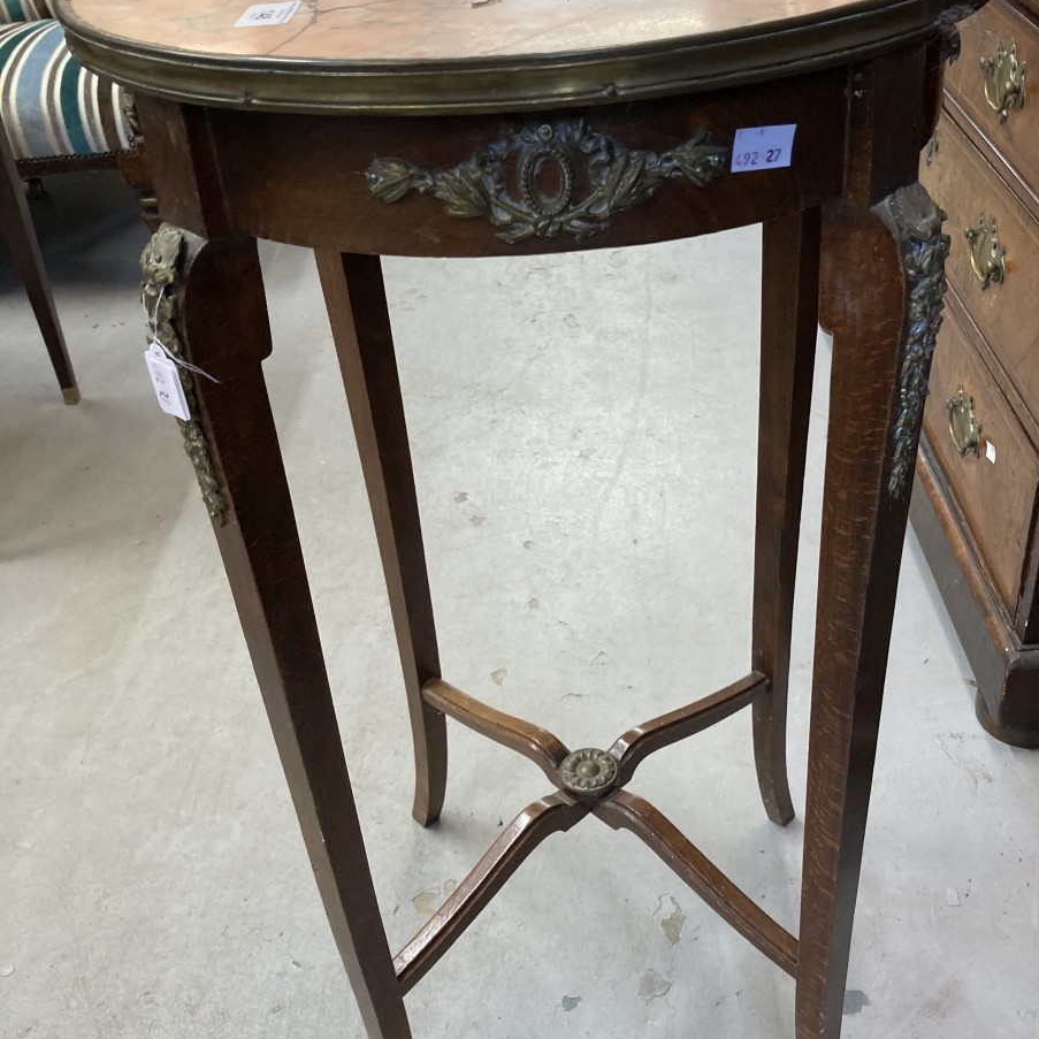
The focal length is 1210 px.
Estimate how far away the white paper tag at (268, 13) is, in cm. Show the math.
Opposite edges: (238, 18), (297, 11)
True size ≈ 3.4 cm
Size in pixels = sqrt((297 - 238)^2 + (18 - 11)^2) = 59 px
Distance = focal length * true size / size in pixels = 1210 * 3.4 / 59 = 69.7 cm
